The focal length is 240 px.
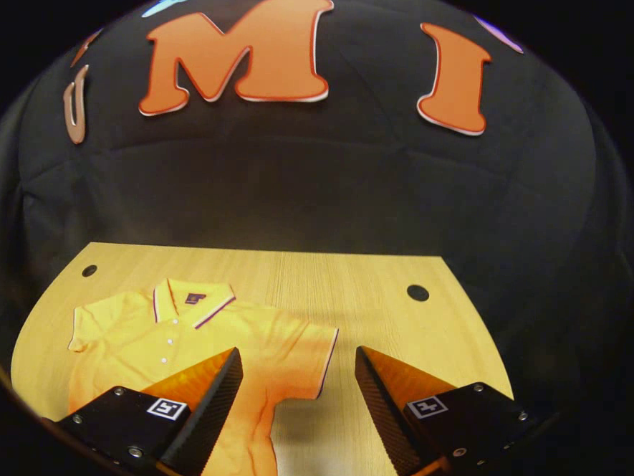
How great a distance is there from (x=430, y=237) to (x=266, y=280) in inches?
15.25

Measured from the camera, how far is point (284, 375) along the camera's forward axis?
25.2cm

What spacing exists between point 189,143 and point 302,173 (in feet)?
0.722

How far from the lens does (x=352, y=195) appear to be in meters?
0.431

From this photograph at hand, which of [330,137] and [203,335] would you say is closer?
[203,335]

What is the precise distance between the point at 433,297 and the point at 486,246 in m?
0.275

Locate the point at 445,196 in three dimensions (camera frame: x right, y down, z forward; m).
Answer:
(0.270, -0.102, 0.423)

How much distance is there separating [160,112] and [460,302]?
715mm

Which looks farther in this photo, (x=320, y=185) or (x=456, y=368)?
(x=320, y=185)

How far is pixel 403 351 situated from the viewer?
0.297m

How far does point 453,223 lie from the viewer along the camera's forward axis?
0.470m

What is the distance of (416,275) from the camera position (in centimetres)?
47.6

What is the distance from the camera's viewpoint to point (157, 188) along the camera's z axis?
395 millimetres

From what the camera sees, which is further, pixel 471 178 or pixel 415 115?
pixel 471 178

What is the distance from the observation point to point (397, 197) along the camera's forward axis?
432 mm

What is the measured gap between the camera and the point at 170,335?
10.61 inches

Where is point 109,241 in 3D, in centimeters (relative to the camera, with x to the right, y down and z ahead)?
(-62.8, -0.3, 48.8)

